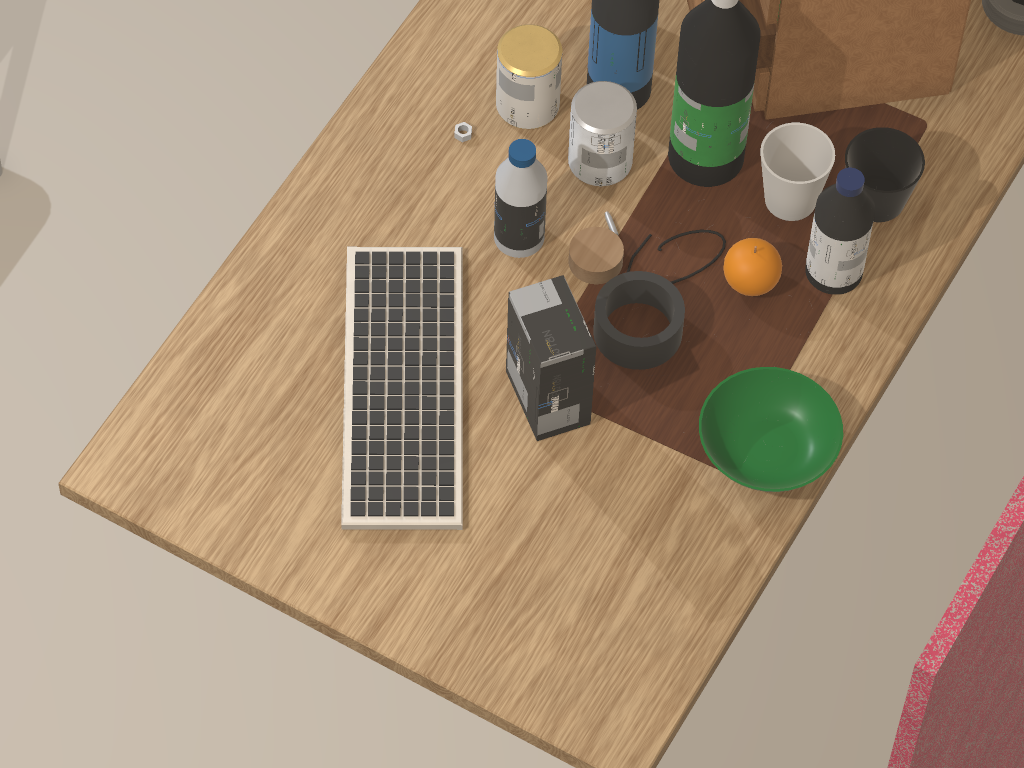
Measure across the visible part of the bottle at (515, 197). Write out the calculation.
Actual size ≈ 5.5 cm
Opposite edges: (495, 197), (545, 199)
Apparent size = √((545 − 495)² + (199 − 197)²) = 50 px
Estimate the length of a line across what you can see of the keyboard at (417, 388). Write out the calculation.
Actual size ≈ 12.9 cm
Opposite edges: (344, 388), (462, 388)
Apparent size = 462 − 344 = 118 px
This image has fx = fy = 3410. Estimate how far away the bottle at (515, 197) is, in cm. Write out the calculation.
Distance from the camera = focal length × actual size / apparent size = 3410 × 5.5 / 50 = 375.1 cm
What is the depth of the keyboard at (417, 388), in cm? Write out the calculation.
Distance from the camera = focal length × actual size / apparent size = 3410 × 12.9 / 118 = 372.8 cm
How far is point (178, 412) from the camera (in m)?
3.738
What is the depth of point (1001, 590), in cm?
315.8
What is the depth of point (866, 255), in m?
3.804
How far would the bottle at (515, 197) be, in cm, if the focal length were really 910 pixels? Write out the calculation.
Distance from the camera = focal length × actual size / apparent size = 910 × 5.5 / 50 = 100.1 cm
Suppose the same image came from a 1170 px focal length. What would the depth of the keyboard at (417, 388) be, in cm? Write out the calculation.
Distance from the camera = focal length × actual size / apparent size = 1170 × 12.9 / 118 = 127.9 cm
